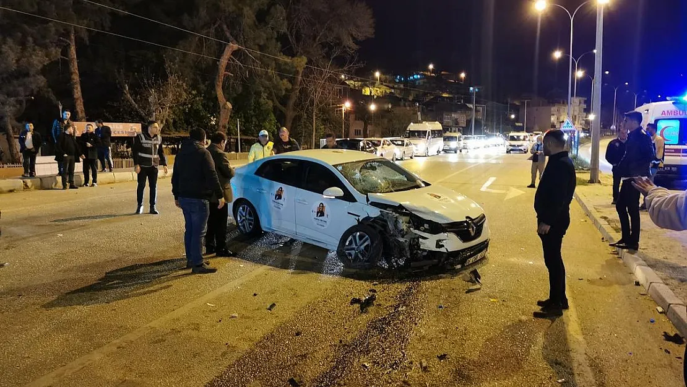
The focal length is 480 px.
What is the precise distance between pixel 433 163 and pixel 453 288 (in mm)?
21159

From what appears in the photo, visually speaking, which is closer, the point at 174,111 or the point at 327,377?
the point at 327,377

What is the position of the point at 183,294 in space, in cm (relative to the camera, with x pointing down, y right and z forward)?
(111, -176, 522)

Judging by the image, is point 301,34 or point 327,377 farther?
point 301,34

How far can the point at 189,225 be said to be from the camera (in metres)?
5.91

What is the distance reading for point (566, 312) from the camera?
4812mm

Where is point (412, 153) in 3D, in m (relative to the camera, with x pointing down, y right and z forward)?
(-2.60, 4.46, 30.78)

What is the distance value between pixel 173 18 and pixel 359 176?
26118mm

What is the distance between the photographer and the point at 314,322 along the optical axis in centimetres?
447

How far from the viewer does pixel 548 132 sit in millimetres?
4836

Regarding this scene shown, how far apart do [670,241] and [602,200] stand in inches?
184

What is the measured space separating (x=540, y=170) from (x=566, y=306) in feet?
36.0

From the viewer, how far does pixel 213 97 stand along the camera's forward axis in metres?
31.4

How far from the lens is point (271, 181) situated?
7.18 m

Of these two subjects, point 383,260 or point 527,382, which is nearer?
point 527,382

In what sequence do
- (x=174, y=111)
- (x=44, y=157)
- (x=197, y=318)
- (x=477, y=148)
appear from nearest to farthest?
1. (x=197, y=318)
2. (x=44, y=157)
3. (x=174, y=111)
4. (x=477, y=148)

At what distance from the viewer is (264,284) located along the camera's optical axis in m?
5.56

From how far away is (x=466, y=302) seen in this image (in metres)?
5.02

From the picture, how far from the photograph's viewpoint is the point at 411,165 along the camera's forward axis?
24.4m

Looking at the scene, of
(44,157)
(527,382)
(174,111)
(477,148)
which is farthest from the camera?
(477,148)

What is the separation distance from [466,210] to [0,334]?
16.6 feet

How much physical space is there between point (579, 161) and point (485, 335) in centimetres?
2411

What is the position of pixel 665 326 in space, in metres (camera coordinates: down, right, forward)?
(1.26, 3.06, 4.52)
